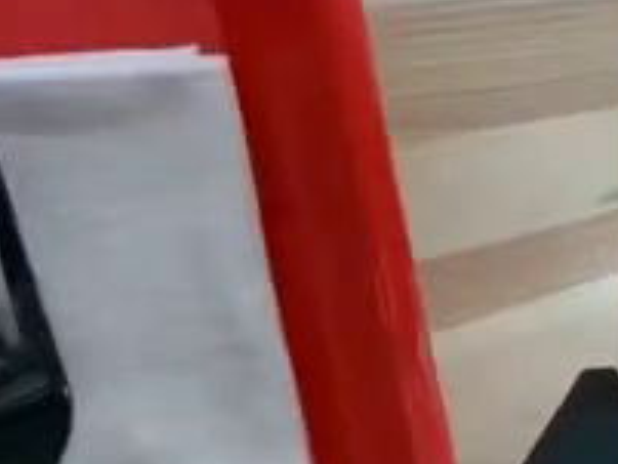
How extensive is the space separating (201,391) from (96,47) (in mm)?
67

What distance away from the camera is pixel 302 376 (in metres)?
0.212

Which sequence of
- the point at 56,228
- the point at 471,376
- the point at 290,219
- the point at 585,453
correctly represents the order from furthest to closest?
the point at 471,376 > the point at 290,219 > the point at 56,228 > the point at 585,453

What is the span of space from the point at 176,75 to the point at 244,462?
75 mm

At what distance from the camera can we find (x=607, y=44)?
0.260 metres

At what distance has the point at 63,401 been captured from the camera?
0.625ft

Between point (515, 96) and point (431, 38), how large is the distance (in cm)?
2.7

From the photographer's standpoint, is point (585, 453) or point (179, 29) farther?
point (179, 29)

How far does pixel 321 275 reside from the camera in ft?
0.686

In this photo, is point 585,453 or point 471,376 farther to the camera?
point 471,376

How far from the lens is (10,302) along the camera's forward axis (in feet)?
0.607

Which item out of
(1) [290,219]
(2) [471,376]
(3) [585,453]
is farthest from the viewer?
(2) [471,376]

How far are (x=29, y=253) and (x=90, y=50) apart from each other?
4.0 centimetres

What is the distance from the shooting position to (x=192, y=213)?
200 millimetres

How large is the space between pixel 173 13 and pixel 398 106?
0.054 metres

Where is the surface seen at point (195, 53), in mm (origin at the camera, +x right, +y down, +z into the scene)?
(-20, -34, 201)

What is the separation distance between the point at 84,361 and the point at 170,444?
2.2 cm

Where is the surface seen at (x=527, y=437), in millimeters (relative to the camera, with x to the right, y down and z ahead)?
(54, 52, 245)

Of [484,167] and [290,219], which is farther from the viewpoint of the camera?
[484,167]

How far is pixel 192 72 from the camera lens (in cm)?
19.9

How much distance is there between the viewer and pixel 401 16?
0.765 ft

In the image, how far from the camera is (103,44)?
201mm

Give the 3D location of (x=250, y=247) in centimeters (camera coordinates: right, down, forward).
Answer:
(-1.0, 0.3, 20.5)
